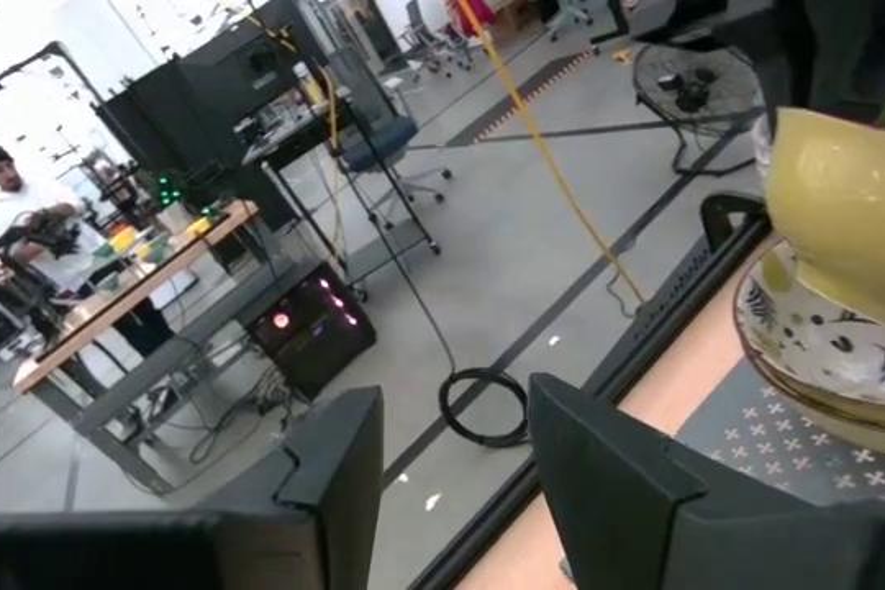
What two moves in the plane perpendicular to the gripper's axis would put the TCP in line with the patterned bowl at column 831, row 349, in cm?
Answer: 19.1 centimetres to the right, 5.0 centimetres down
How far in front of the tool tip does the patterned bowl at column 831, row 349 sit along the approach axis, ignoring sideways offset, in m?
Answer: roughly 0.127 metres
